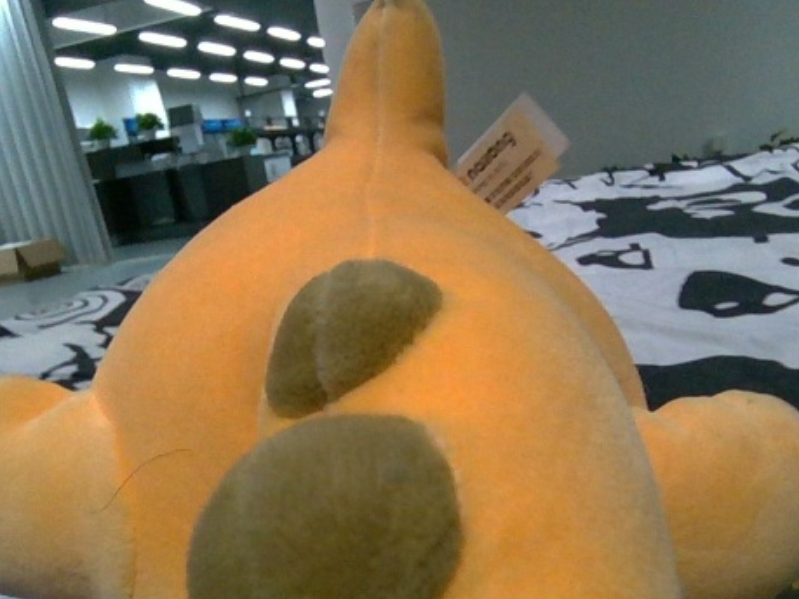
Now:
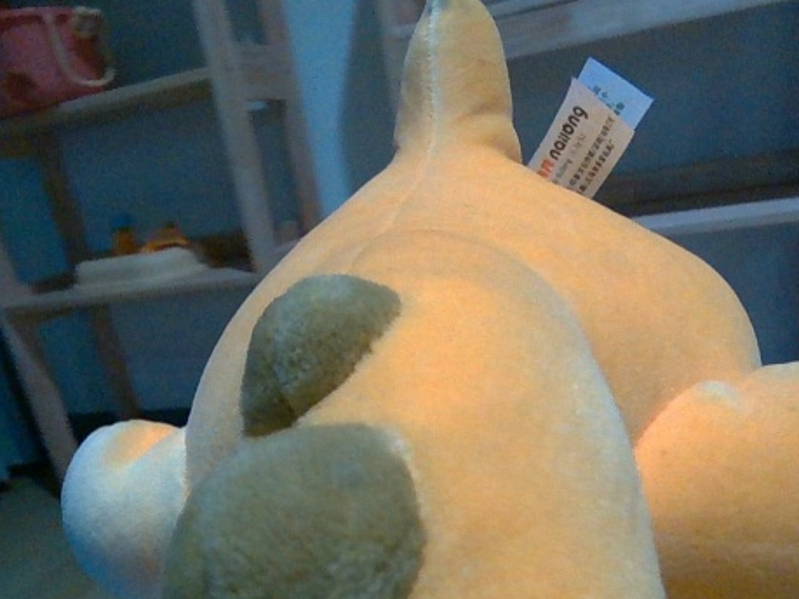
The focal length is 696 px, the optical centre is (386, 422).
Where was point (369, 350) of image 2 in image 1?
[411, 343]
